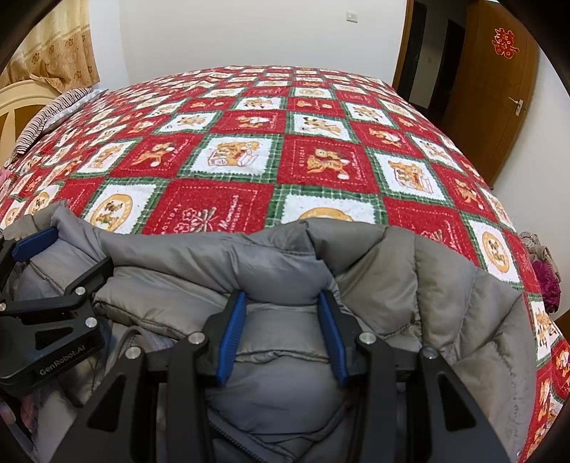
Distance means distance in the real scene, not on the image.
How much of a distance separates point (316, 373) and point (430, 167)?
0.904 feet

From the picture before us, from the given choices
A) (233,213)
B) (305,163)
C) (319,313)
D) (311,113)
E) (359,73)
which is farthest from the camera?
(359,73)

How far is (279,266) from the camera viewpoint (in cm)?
10.7

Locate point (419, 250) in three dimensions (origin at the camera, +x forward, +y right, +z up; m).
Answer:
(0.107, 0.081, -0.004)

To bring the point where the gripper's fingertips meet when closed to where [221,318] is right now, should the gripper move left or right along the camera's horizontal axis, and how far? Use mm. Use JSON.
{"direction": "left", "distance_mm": 25}

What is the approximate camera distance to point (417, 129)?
12.01 inches

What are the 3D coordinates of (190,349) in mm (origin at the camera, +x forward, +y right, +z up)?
(66, -31, -37)

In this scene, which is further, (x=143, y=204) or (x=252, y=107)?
(x=252, y=107)

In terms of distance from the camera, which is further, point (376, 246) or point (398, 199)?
point (398, 199)

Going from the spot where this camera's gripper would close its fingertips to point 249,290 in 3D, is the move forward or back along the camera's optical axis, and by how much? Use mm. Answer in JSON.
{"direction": "back", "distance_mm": 19}

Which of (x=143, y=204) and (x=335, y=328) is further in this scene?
(x=143, y=204)

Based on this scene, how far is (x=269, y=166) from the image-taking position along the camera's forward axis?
0.197 m

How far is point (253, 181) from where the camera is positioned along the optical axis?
18.2 cm

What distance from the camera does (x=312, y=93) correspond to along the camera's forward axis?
37.6 cm

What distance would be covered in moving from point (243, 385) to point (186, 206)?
0.454ft

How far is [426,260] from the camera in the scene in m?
0.102

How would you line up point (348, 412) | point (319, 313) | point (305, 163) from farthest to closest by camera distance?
point (305, 163) > point (319, 313) > point (348, 412)

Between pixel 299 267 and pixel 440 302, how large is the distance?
0.080 m

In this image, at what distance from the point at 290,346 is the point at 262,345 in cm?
1.2

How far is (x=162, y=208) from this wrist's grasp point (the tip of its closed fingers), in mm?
120

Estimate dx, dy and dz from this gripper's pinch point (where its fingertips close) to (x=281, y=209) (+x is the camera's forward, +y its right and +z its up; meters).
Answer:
(0.034, 0.001, 0.062)

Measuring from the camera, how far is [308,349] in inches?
3.33

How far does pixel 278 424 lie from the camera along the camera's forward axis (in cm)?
6.5

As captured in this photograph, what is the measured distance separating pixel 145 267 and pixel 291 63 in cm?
192.4

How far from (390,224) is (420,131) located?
0.960 feet

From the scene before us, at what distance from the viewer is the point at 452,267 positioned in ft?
0.313

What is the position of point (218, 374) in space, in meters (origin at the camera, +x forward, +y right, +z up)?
(0.060, -0.020, -0.043)
